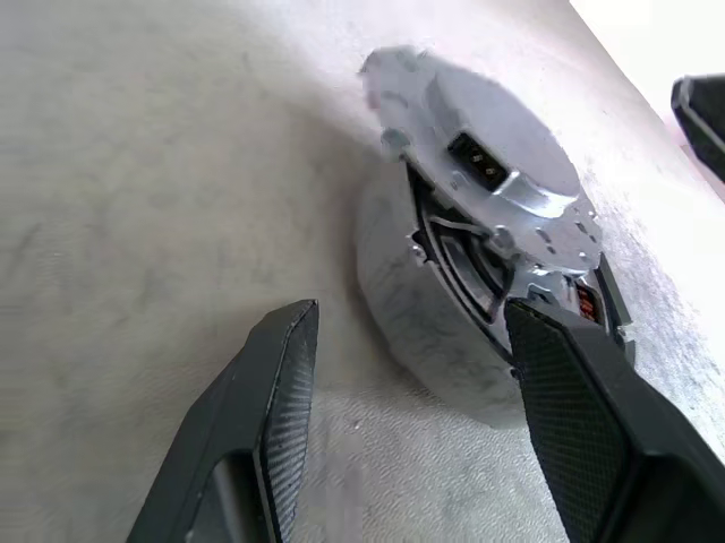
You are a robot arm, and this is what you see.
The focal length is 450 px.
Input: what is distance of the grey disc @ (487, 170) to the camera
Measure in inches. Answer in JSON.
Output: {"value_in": 3.9}
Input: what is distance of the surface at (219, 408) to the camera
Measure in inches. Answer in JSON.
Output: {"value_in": 2.6}
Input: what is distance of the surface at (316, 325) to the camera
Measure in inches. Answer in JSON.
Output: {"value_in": 3.3}
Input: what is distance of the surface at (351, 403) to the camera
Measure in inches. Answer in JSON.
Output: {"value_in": 3.0}
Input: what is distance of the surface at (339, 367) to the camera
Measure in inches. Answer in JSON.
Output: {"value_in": 3.1}
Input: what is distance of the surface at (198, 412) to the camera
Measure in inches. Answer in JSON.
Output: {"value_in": 2.6}
